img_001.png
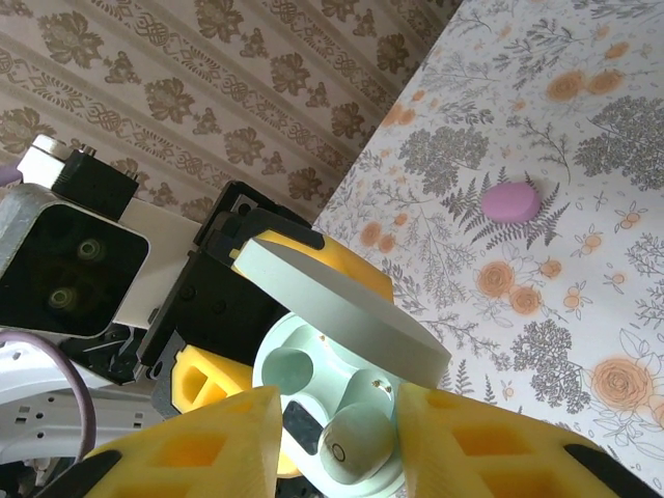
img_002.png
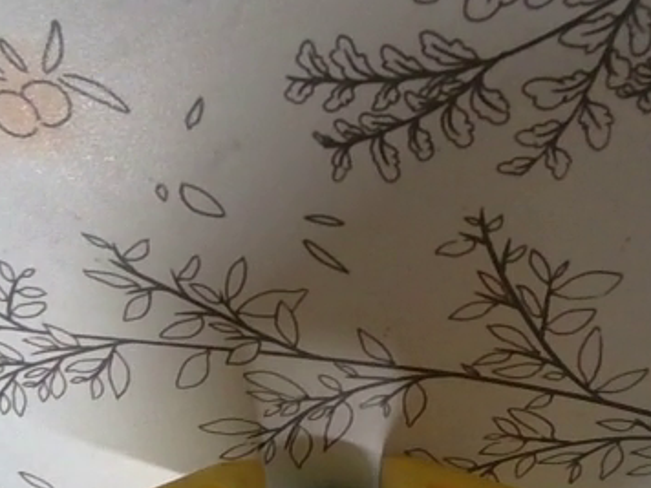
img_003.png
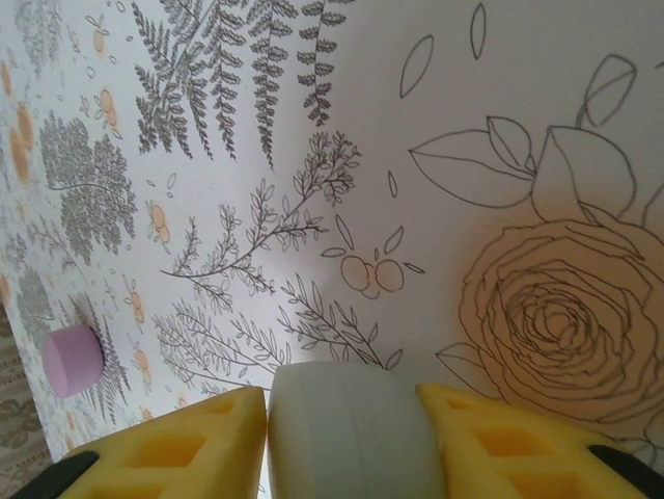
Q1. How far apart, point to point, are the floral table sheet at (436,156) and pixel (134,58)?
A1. 13cm

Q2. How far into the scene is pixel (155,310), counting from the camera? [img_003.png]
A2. 19cm

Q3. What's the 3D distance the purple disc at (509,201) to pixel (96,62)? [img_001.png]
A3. 57cm

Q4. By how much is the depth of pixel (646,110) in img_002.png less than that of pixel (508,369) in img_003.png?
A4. 2cm

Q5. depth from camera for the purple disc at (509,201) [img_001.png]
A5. 43cm

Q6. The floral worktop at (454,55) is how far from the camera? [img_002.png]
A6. 6cm

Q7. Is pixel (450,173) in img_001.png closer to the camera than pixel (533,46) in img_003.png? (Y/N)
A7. N

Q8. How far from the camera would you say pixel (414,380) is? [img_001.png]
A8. 8cm

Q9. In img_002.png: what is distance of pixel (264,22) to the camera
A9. 6cm

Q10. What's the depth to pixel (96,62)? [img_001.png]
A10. 55cm

